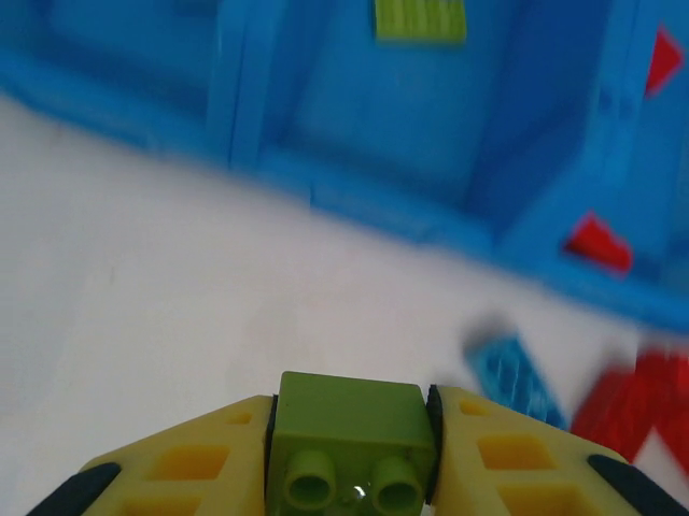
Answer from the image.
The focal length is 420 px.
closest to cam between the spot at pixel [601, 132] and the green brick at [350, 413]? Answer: the green brick at [350, 413]
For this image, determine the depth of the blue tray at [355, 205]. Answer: ~22.5 centimeters
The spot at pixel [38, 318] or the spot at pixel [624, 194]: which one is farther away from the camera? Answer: the spot at pixel [624, 194]
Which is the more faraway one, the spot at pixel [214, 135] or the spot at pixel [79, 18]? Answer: the spot at pixel [79, 18]
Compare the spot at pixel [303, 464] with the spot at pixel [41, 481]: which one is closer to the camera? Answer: the spot at pixel [303, 464]
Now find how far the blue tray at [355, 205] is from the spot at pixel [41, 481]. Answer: ~21.7 centimeters
